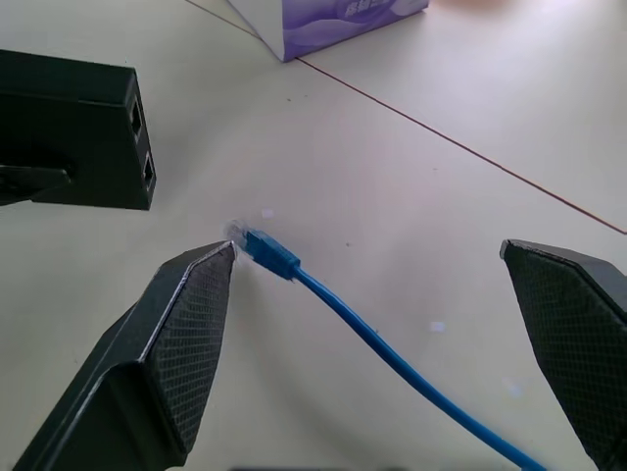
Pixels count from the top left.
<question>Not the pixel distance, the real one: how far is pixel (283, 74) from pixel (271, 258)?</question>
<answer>Approx. 5.8 in.</answer>
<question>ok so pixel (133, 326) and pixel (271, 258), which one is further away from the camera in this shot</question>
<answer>Pixel (271, 258).</answer>
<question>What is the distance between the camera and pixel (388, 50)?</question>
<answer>Approx. 10.4 in.</answer>
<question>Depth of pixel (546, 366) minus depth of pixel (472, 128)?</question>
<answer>Approx. -5.9 in.</answer>
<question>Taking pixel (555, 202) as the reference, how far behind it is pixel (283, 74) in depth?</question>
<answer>Approx. 1.5 in.</answer>
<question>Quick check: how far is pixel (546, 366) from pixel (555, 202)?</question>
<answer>Approx. 6.1 in.</answer>
